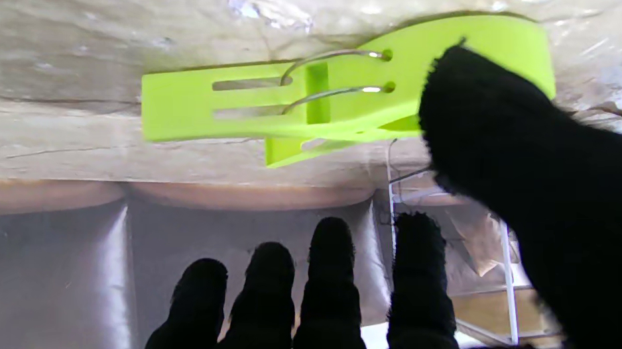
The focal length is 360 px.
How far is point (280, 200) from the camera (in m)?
0.54
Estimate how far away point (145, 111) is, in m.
0.15
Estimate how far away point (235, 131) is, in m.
0.15
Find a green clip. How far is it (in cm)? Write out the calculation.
Pixel: (343, 102)
Edge pixels: (144, 133), (549, 56)
Size in pixels = √((549 - 144)² + (133 - 56)²) = 412 px
Actual size ≈ 15.5 cm
Distance = focal length · actual size / size in pixels = 360 · 15.5 / 412 = 13.5 cm
